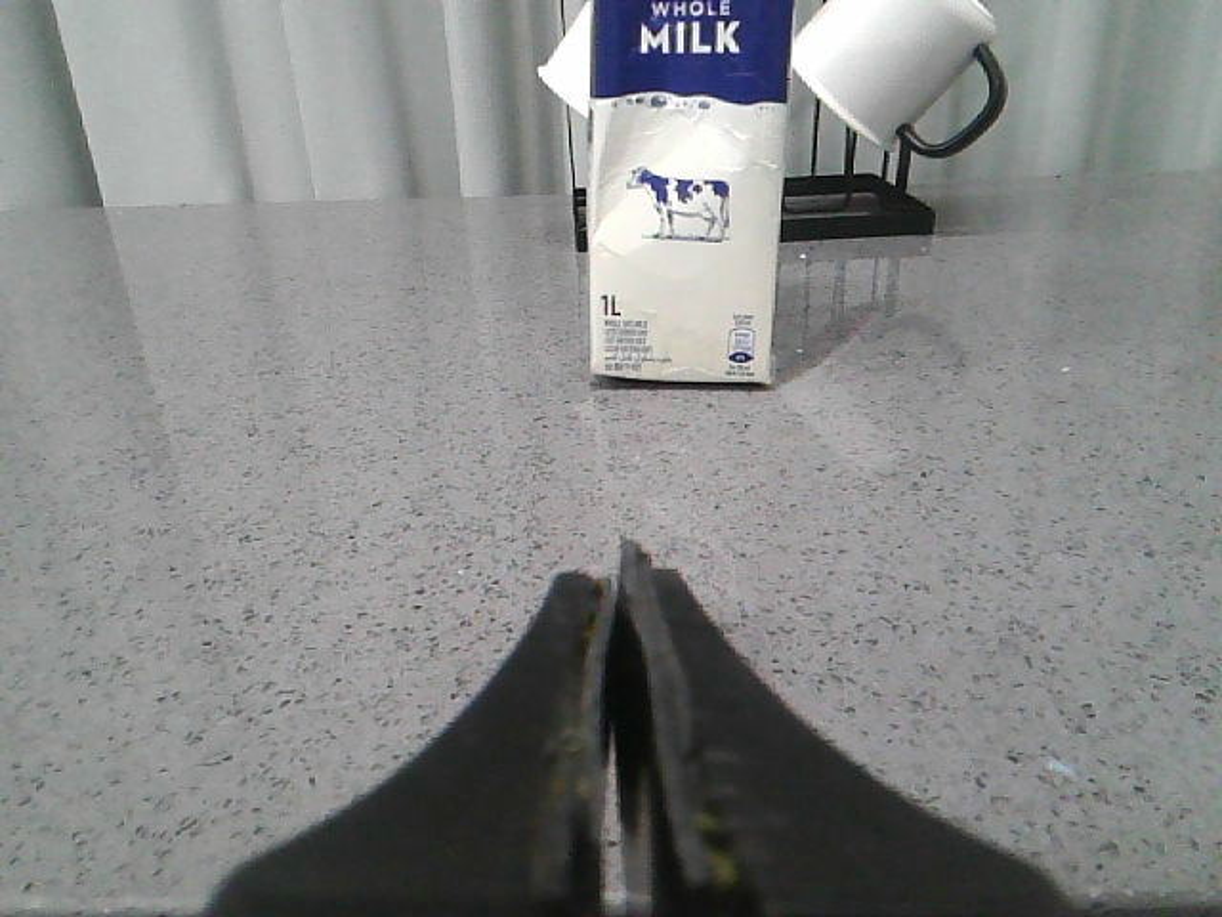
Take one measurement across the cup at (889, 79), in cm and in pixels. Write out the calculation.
True size ≈ 11.1 cm
Edges: (802, 79), (1005, 79)
Size in pixels = 1005 - 802 = 203 px
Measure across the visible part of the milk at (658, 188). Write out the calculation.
True size ≈ 7.0 cm
Edges: (590, 187), (779, 192)
Size in pixels = √((779 - 590)² + (192 - 187)²) = 189 px
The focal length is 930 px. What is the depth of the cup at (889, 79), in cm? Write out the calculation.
Depth = focal length · true size / size in pixels = 930 · 11.1 / 203 = 50.9 cm
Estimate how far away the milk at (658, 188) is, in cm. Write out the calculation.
Depth = focal length · true size / size in pixels = 930 · 7.0 / 189 = 34.4 cm
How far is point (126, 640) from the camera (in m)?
0.249
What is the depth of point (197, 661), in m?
0.239
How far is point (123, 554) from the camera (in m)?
0.287
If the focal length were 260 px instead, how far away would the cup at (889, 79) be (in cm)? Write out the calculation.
Depth = focal length · true size / size in pixels = 260 · 11.1 / 203 = 14.2 cm
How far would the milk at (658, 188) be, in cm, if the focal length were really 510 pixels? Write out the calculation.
Depth = focal length · true size / size in pixels = 510 · 7.0 / 189 = 18.9 cm
